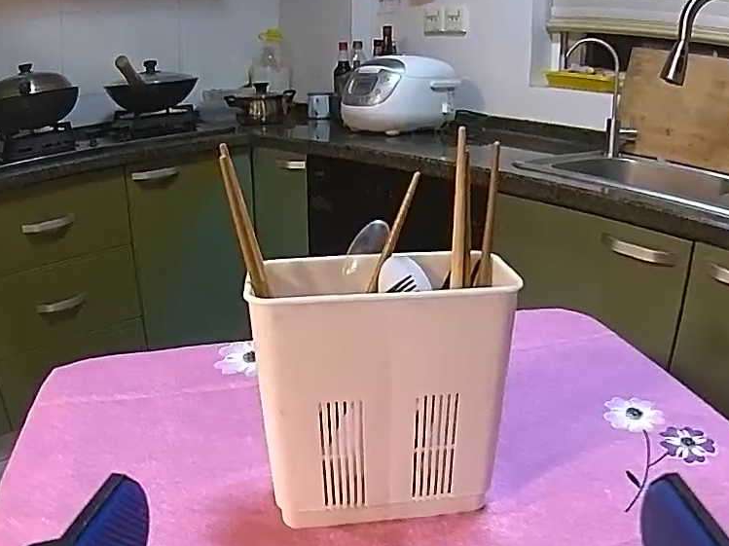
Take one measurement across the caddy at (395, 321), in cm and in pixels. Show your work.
Actual size ≈ 14.2 cm
Edge pixels: (251, 346), (517, 301)
Apparent size = √((517 - 251)² + (346 - 301)²) = 270 px
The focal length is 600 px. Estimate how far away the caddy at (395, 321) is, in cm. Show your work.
Distance = focal length · actual size / apparent size = 600 · 14.2 / 270 = 31.6 cm
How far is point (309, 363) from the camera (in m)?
0.31
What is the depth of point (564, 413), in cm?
48.5
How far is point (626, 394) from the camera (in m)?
0.51
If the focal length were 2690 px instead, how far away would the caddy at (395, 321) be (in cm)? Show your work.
Distance = focal length · actual size / apparent size = 2690 · 14.2 / 270 = 141.5 cm
